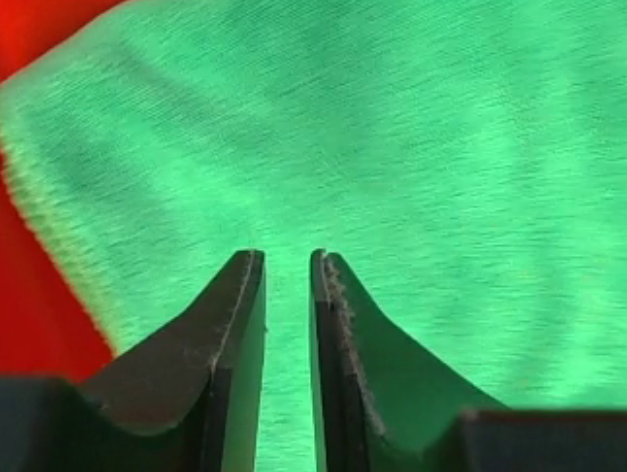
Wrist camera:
The range from the camera to the spot at pixel (76,14) is 19.2 cm.
From where the picture was taken, the spot at pixel (410,105) is about 17.6 cm away.
In this image, the depth of the spot at pixel (173,263) is roughly 19.1 cm.
